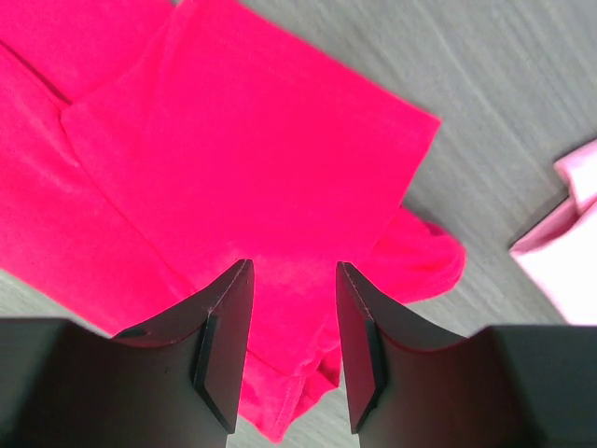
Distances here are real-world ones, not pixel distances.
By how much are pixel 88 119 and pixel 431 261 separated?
0.22m

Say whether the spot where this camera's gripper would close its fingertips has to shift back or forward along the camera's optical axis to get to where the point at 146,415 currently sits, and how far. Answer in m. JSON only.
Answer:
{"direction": "back", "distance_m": 0.095}

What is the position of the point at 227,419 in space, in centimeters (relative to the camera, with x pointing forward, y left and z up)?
(9.7, 1.9, -5.2)

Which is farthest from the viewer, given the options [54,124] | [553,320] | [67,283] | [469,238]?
[553,320]

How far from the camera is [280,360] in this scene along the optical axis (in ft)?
0.77

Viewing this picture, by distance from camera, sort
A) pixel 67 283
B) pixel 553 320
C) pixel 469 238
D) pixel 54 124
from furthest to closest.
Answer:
pixel 553 320 → pixel 469 238 → pixel 67 283 → pixel 54 124

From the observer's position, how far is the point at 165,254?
0.755 feet

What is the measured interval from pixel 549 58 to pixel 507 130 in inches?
1.84

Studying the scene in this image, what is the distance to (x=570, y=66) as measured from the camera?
0.737 feet

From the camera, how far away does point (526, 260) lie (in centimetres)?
25.3

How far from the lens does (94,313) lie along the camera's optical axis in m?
0.23

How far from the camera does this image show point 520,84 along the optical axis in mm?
225

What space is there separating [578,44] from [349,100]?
14.7 centimetres

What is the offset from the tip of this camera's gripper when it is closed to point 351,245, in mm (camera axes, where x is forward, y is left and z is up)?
(78, -35, 4)

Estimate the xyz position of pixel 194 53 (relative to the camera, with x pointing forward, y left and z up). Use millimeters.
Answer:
(192, 56, 90)

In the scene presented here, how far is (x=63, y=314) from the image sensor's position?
251mm

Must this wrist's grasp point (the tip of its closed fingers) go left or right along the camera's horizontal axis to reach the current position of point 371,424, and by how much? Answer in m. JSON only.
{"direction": "right", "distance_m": 0.018}

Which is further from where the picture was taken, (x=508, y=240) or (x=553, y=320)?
(x=553, y=320)

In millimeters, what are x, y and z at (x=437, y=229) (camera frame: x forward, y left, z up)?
(240, -90, -4)

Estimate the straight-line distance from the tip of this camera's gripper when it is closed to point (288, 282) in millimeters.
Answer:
85

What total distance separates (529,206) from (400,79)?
0.13m

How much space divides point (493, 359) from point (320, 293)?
201 mm

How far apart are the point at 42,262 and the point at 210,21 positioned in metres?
0.17

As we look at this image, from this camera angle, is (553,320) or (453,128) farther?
(553,320)

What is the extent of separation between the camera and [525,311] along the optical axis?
0.935 ft

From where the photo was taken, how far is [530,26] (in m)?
0.21
